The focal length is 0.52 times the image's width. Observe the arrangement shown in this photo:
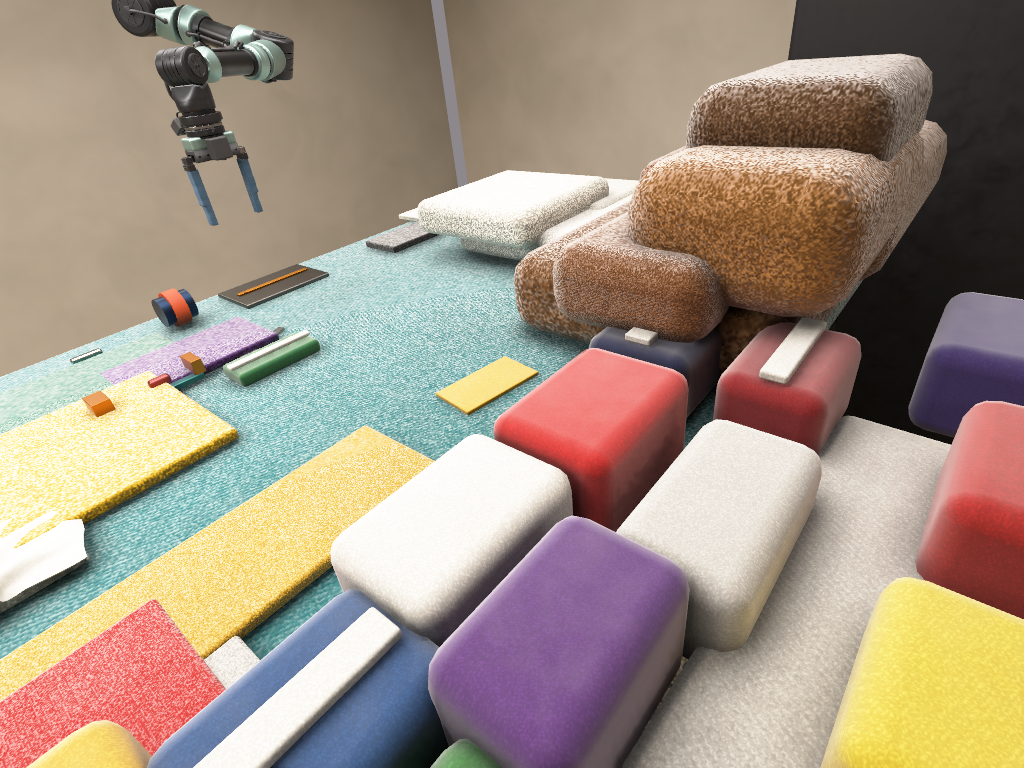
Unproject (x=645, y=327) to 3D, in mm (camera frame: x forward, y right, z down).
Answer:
(789, 190, -81)

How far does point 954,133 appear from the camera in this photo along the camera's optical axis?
1.320 metres

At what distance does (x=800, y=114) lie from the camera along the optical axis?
2.395 ft

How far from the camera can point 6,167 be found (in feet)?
6.820

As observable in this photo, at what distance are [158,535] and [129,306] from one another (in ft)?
7.425

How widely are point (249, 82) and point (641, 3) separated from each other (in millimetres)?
1875

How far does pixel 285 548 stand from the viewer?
655mm

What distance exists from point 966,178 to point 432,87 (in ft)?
9.712

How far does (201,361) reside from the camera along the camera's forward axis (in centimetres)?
105.8

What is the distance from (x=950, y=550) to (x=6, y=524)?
1.083m

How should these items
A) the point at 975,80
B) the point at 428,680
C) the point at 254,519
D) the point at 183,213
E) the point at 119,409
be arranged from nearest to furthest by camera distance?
the point at 428,680, the point at 254,519, the point at 119,409, the point at 975,80, the point at 183,213

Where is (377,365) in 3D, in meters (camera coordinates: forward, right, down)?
(1.056, -0.257, -0.035)

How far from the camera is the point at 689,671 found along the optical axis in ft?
1.505

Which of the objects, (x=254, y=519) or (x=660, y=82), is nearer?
(x=254, y=519)

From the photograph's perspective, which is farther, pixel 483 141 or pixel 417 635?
pixel 483 141

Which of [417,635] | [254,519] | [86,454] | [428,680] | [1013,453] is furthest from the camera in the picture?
[86,454]

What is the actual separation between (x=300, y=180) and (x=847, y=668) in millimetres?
3166

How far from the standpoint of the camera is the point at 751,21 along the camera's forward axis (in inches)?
90.92

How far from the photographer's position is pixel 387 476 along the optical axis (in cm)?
74.7

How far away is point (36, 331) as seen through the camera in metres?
2.282

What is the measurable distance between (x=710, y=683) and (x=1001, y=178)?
1.500 metres

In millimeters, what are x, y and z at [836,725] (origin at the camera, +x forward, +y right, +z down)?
(377, 221, 232)

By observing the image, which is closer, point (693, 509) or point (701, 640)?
point (701, 640)
